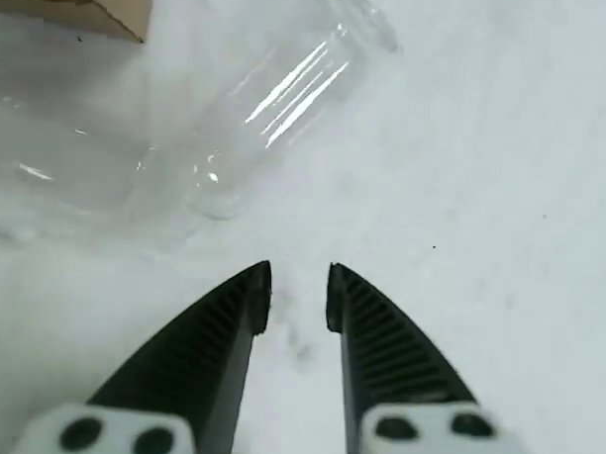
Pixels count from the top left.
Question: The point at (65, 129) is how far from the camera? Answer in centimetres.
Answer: 20.0 cm.

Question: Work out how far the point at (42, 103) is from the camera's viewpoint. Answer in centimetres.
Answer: 19.8 cm.

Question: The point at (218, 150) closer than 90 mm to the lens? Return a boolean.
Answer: False

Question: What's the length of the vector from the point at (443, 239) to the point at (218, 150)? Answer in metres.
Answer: 0.112 m.

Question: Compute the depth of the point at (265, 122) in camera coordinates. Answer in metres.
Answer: 0.201 m.

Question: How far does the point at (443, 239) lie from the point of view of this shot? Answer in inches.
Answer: 8.3 in.

